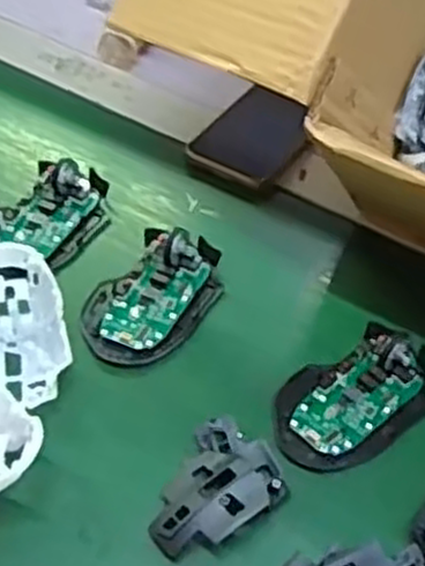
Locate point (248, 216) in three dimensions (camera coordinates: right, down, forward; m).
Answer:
(0.029, -0.050, 0.649)

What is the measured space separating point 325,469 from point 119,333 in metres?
0.162

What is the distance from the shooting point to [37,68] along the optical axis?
76.4 centimetres

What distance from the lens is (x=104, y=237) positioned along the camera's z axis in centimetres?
62.3

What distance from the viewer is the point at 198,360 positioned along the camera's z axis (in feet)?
1.770

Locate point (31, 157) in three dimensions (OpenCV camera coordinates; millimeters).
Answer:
(-138, -94, 677)

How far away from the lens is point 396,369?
1.695 feet

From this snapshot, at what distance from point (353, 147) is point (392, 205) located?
0.123 meters

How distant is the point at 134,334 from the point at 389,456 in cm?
18.3

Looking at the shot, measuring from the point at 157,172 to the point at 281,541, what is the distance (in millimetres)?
336

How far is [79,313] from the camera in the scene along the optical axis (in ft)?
1.852

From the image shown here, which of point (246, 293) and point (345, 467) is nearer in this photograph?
point (345, 467)

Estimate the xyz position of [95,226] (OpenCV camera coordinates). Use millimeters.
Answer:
(-84, -39, 626)

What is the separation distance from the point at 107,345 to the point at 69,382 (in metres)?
0.036

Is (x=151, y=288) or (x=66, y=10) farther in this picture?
(x=66, y=10)

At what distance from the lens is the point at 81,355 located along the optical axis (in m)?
0.538

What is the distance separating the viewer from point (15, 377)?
536mm

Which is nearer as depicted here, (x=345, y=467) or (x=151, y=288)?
(x=345, y=467)

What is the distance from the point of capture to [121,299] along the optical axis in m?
0.570

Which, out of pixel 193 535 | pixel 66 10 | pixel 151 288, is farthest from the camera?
pixel 66 10

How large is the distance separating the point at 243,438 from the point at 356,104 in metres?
0.221

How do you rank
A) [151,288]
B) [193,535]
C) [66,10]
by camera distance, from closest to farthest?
[193,535]
[151,288]
[66,10]

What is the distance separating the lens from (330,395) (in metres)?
0.509
